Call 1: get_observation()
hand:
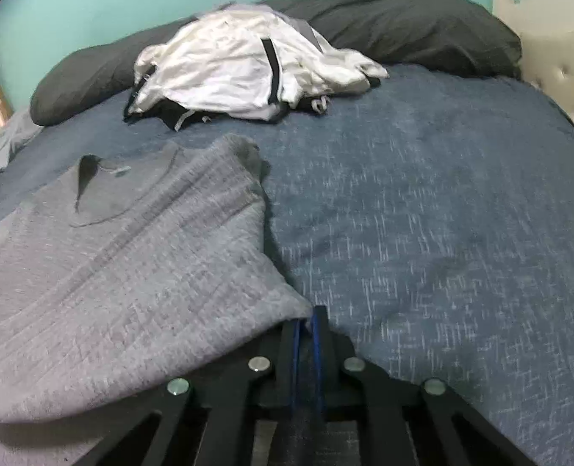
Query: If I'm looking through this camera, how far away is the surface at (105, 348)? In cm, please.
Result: It's 12.0 cm away.
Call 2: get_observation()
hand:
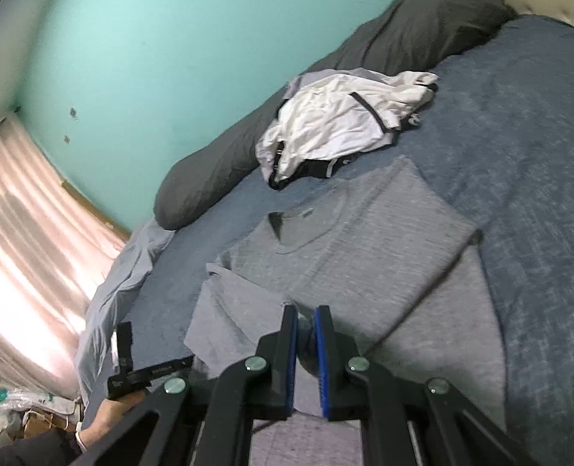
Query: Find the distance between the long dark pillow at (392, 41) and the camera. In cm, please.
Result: It's roughly 58.9 cm from the lens.
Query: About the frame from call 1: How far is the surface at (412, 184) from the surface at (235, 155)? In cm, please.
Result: Somewhere around 16.6 cm.
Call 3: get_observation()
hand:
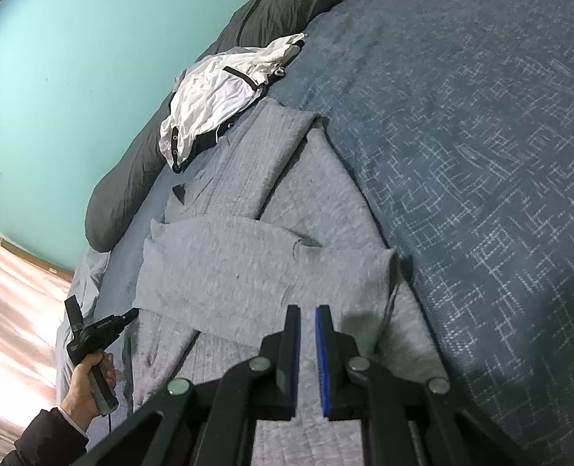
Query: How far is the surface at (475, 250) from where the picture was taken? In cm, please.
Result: 10.8 cm from the camera.
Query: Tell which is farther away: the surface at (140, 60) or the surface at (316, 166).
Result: That's the surface at (140, 60).
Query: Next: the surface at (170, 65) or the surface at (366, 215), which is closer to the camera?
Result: The surface at (366, 215) is closer to the camera.
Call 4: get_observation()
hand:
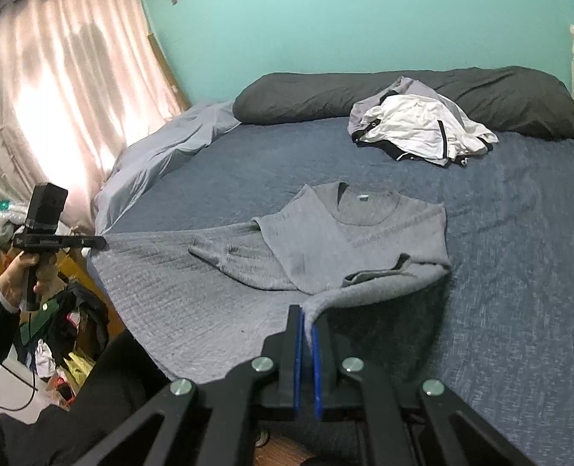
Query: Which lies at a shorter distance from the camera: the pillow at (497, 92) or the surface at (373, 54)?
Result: The nearer one is the pillow at (497, 92).
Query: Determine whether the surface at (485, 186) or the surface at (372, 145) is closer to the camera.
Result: the surface at (485, 186)
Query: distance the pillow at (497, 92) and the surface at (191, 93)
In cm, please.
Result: It comes to 207.2 cm.
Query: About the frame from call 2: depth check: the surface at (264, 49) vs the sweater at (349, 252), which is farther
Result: The surface at (264, 49), by depth.
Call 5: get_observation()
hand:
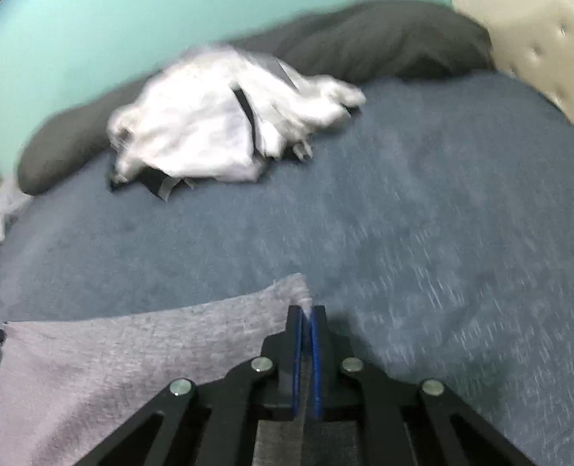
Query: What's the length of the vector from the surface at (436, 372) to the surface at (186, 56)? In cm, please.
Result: Roughly 72.2 cm.
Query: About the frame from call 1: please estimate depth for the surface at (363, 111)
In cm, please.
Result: Close to 34.1 cm.
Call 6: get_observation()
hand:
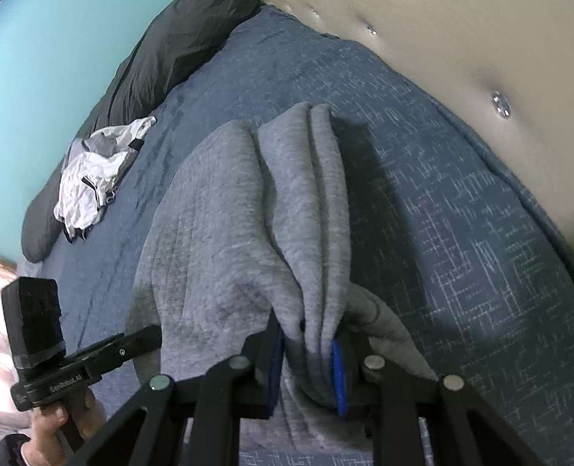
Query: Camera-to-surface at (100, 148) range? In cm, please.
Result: Looks like 67.7 cm.
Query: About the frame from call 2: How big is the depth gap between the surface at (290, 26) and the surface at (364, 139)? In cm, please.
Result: By about 32.2 cm.
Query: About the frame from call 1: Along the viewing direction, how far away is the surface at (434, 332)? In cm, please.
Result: Close to 13.7 cm.
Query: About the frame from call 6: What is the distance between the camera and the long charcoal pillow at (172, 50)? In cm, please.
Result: That's 61.2 cm.
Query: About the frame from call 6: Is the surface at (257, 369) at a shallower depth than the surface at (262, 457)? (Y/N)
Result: Y.
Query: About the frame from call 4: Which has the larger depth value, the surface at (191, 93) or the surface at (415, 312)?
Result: Looks like the surface at (191, 93).
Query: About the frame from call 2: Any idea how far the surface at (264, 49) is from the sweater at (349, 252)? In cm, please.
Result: That's roughly 101.3 cm.
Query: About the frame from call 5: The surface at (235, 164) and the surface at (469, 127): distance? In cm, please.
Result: It's about 38.5 cm.
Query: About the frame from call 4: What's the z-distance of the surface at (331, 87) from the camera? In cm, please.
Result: It's 111.3 cm away.
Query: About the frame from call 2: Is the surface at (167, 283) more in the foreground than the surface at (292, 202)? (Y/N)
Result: N.
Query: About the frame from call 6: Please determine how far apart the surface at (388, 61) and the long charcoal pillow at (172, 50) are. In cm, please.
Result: Just about 72.2 cm.
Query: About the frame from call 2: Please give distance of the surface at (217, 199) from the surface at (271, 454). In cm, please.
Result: It's about 98.5 cm.
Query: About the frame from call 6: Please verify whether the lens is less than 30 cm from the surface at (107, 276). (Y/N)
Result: N.
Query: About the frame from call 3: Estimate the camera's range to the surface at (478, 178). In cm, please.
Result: 12.5 cm or so.
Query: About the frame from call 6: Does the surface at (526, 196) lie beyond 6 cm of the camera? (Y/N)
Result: Y.
